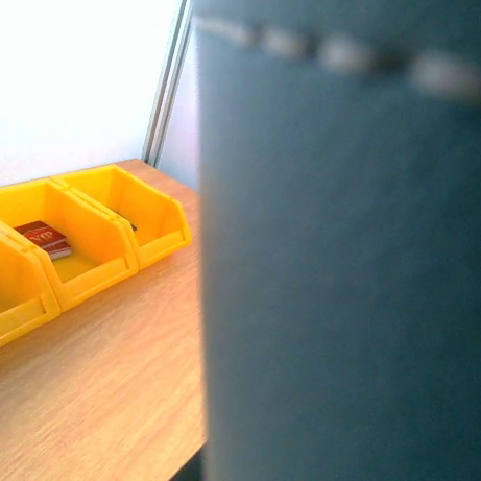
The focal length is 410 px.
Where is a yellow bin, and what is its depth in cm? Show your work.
Position in the image: (109, 188)
Edges: (94, 168), (175, 250)
Size in the image = √((175 - 94)² + (250 - 168)²) = 115 px
Real size ≈ 18.4 cm
Depth = focal length · real size / size in the image = 410 · 18.4 / 115 = 65.6 cm
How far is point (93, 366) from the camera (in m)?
0.435
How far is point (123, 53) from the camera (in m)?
0.724
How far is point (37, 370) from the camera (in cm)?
40.7
